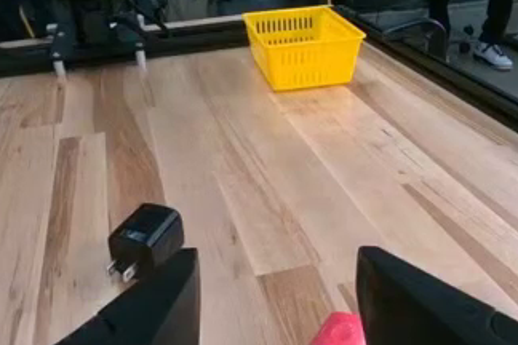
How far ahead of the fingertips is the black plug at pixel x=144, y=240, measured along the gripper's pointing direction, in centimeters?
Approximately 18.1 cm.
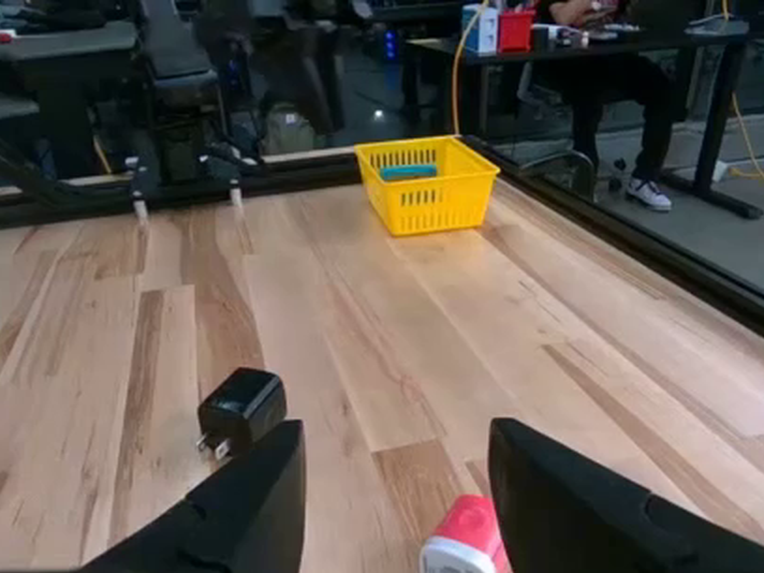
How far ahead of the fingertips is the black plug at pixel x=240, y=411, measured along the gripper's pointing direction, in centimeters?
Approximately 18.1 cm.
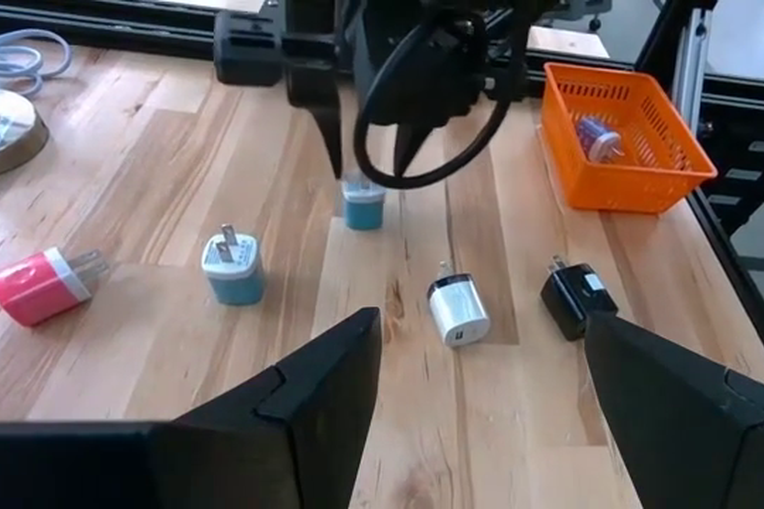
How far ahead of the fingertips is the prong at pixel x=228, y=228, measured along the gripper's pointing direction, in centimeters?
Approximately 15.4 cm.
